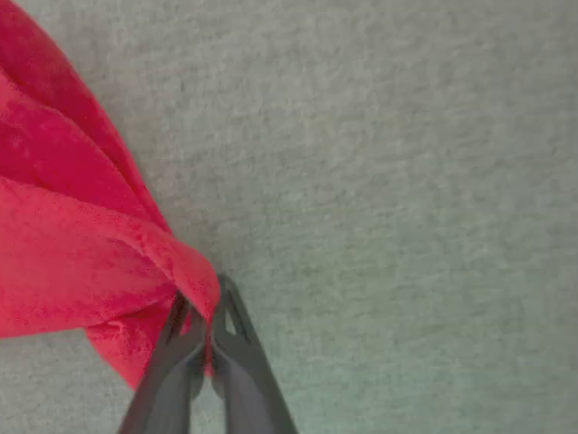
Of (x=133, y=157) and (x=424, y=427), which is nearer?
(x=133, y=157)

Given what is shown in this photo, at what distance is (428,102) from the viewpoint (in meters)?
0.112

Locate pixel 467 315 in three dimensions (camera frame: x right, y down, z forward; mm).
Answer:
(53, 30, 124)

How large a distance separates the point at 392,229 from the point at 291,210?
3.0 centimetres

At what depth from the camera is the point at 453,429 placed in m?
0.130

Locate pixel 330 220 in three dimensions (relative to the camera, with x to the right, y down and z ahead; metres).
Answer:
(0.012, 0.001, 0.115)

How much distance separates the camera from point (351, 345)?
123mm

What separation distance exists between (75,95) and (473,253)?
11.9 cm

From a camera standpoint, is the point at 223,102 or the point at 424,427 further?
the point at 424,427

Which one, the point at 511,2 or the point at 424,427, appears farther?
the point at 424,427

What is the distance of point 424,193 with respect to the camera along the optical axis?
116mm

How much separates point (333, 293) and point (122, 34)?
97 mm

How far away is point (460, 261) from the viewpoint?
0.396ft

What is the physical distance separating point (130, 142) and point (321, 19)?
6.1 centimetres

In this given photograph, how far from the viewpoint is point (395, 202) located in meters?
0.116

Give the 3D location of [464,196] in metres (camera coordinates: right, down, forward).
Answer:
(0.048, -0.005, 0.117)

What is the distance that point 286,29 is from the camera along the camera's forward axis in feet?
0.344

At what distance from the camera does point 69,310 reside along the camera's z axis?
97mm

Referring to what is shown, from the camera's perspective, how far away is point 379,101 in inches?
4.36

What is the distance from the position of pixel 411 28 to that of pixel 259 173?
0.054 m

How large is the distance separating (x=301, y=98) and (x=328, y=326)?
0.069 m
